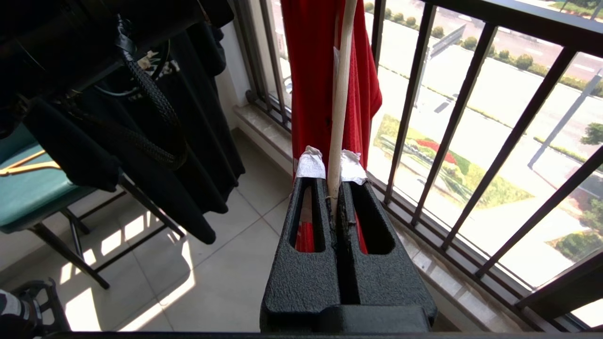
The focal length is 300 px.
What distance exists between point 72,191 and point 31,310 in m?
0.584

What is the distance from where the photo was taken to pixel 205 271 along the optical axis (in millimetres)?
1413

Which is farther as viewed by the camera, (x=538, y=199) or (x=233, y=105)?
(x=233, y=105)

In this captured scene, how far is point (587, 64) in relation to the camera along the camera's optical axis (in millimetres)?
473

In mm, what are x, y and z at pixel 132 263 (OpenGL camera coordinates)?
(-840, -453, -1480)

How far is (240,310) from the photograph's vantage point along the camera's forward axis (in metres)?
1.289

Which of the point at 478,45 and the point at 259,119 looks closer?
the point at 478,45

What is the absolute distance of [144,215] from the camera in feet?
5.403

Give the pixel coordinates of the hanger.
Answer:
[340, 94]

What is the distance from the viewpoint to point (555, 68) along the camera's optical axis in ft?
1.634

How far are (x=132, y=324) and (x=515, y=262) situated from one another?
4.783 feet

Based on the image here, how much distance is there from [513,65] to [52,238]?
152.0cm

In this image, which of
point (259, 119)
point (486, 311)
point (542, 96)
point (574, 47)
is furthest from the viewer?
point (259, 119)

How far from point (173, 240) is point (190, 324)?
0.434 meters

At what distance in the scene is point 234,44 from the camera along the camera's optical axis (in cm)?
143.2

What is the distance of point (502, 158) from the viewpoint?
67.5 cm

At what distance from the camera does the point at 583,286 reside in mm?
678

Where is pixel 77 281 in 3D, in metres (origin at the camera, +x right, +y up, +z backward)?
(-1.086, -0.530, -1.447)
